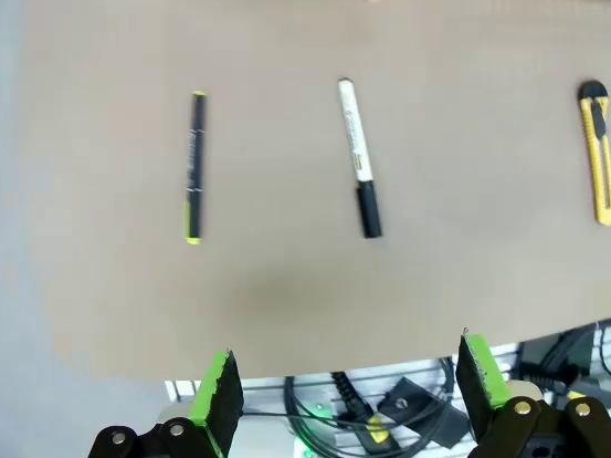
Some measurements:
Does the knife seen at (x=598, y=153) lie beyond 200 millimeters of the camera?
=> yes
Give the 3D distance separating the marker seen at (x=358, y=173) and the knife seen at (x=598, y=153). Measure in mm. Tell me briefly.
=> roughly 241 millimeters
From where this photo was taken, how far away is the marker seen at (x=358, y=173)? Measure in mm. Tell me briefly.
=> Somewhere near 333 millimeters.
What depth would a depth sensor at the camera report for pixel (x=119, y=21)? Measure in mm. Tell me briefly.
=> The depth is 329 millimeters.
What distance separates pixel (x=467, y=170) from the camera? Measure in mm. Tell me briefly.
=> Pixel (x=467, y=170) sits about 330 millimeters away.
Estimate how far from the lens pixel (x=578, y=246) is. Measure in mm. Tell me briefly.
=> I'd say 333 millimeters.
